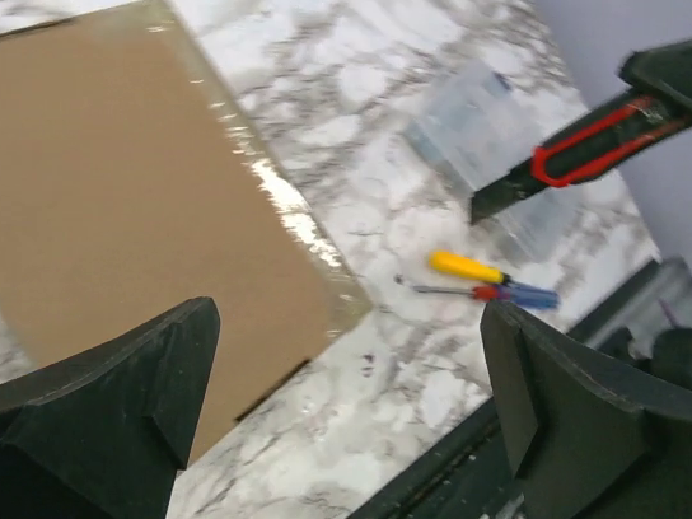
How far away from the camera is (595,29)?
2.236 ft

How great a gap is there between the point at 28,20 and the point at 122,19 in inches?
3.55

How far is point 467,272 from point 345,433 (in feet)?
0.634

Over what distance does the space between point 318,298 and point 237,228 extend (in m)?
0.071

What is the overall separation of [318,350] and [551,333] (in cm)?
23.6

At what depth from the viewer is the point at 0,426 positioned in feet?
0.214

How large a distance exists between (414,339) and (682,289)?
49.7 centimetres

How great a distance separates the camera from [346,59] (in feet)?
1.629

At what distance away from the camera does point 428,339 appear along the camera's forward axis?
1.495 ft

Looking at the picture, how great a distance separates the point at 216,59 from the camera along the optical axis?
1.392ft

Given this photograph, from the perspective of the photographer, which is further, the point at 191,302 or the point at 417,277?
the point at 417,277

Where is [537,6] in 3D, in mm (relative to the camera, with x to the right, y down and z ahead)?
(284, -375, 713)

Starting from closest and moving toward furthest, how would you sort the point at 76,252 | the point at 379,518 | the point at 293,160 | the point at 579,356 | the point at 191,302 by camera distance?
the point at 579,356 → the point at 191,302 → the point at 76,252 → the point at 379,518 → the point at 293,160

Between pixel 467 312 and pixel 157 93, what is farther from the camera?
pixel 467 312

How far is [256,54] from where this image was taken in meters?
0.445

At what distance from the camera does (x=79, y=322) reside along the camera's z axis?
26.9 cm

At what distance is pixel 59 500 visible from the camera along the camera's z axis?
3.03 inches

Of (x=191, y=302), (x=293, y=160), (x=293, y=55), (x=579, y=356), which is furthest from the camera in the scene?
(x=293, y=55)

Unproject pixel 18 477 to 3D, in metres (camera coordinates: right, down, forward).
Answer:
(-0.043, 0.029, 0.069)

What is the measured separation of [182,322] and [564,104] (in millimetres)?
692

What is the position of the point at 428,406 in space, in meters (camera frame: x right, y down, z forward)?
(0.072, 0.129, 0.437)

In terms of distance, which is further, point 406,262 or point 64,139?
point 406,262

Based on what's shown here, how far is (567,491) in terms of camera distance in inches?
3.44
